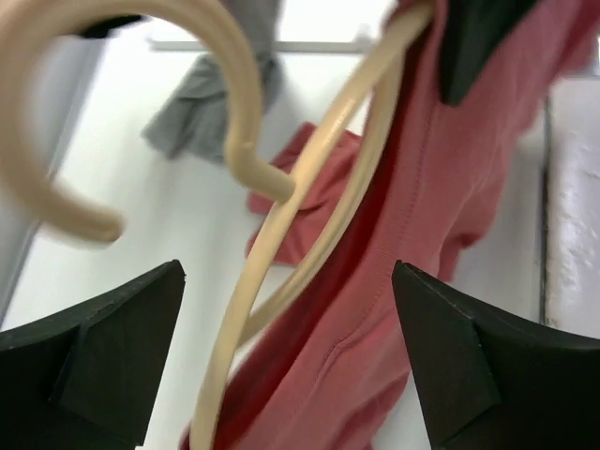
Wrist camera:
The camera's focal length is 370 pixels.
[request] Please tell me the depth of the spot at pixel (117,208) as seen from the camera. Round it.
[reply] 55 cm
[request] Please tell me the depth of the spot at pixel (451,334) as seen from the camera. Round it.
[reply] 9 cm
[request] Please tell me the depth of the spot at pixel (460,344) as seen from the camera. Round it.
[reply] 9 cm
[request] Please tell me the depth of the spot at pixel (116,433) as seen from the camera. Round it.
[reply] 10 cm
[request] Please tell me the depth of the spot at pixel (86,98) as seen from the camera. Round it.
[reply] 64 cm
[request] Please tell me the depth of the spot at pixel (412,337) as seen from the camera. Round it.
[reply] 13 cm
